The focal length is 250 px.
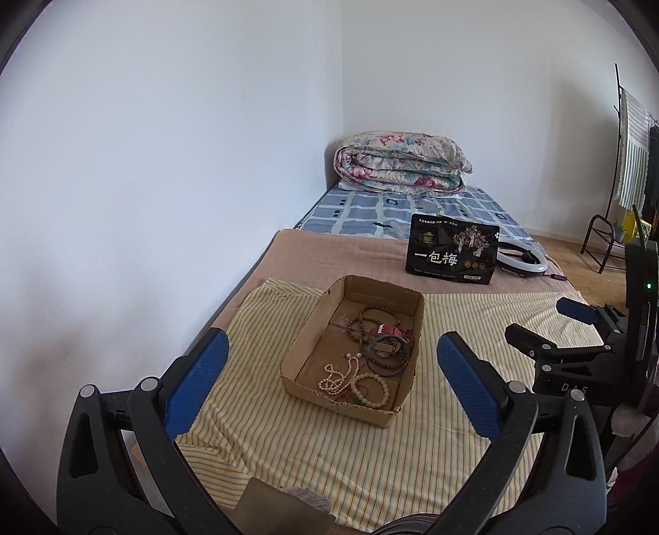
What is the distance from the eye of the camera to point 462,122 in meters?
1.375

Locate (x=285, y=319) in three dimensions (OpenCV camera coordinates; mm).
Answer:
(-87, 113, 477)

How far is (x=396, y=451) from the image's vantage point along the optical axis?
0.850ft

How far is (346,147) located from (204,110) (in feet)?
3.015

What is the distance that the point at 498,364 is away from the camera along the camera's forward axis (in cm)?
35.8

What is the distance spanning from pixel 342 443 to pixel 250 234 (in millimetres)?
522

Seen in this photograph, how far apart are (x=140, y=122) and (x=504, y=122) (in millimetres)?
1970

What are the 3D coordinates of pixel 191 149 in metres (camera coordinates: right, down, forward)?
(-0.247, -0.198, 0.372)

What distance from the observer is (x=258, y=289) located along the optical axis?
55.3 cm

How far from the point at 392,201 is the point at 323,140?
0.454 m

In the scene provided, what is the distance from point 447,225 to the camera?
567 mm

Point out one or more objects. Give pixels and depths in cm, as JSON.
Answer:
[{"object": "striped cloth", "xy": [329, 452], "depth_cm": 26.2}, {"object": "black pouch", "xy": [451, 255], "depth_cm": 57.6}, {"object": "red-strapped watch", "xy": [385, 331], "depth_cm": 37.8}]

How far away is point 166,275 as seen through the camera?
362 mm

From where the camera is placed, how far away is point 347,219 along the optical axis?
97.4cm

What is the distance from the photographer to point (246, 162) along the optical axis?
1.834 feet

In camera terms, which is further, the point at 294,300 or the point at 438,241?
the point at 438,241

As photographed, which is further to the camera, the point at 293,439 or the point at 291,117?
the point at 291,117

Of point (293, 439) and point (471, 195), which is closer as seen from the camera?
point (293, 439)
